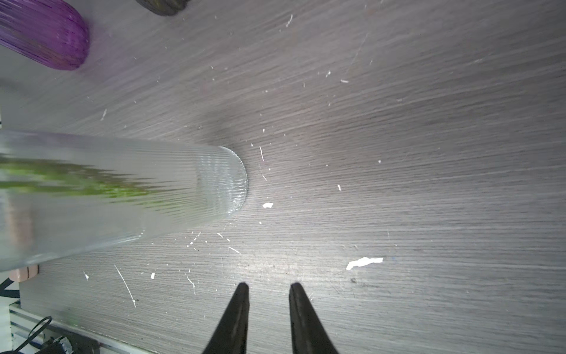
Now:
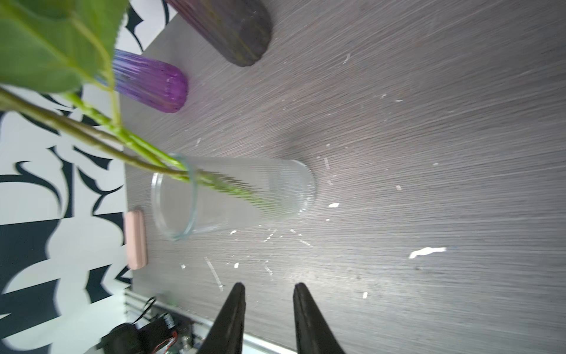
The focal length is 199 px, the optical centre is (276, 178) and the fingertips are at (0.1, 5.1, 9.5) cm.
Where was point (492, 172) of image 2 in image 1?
[435, 174]
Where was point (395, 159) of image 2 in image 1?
[337, 153]
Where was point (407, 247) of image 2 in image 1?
[344, 257]
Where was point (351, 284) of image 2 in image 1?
[283, 298]
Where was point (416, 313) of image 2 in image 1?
[349, 331]
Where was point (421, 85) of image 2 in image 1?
[370, 65]
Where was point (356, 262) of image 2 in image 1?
[290, 273]
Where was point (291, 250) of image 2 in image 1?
[217, 258]
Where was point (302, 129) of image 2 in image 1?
[234, 108]
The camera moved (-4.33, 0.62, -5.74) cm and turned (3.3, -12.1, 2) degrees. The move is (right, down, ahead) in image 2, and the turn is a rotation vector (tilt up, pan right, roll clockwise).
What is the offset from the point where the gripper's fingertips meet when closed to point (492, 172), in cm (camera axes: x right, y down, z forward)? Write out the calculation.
In image 1: (435, 174)
Lens distortion: small
Without the rotation = (435, 174) rotated by (-3.3, 12.1, -2) degrees = (519, 178)
Parallax in x = 519 - 492 = 27 px
Pixels from centre = 519 - 276 = 243 px
Depth = (focal length × move right - pixels from centre × move ahead) / parallax = (199 × (-4.33) - 243 × (-5.74)) / 27 = (-861.67 - (-1394.82)) / 27 = 533.15 / 27 = 19.7 cm
Right of the camera ≈ 21.6 cm
Down from the camera ≈ -0.5 cm
Offset = (right, down, depth) - fingertips = (21.6, -0.5, 19.7) - (0.1, 5.1, 9.5) = (21.5, -5.6, 10.2) cm
Between the fingers? no
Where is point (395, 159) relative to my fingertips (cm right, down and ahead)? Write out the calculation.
In image 1: (337, 153)
Lens distortion: small
Without the rotation = (337, 153) rotated by (-3.3, 12.1, -2) degrees = (386, 160)
Parallax in x = 386 - 395 = -9 px, too small to triangulate
Estimated depth ≈ 24.2 cm
Right of the camera ≈ 14.6 cm
Down from the camera ≈ -2.1 cm
Offset = (right, down, depth) - fingertips = (14.6, -2.1, 24.2) - (0.1, 5.1, 9.5) = (14.5, -7.2, 14.7) cm
Between the fingers? no
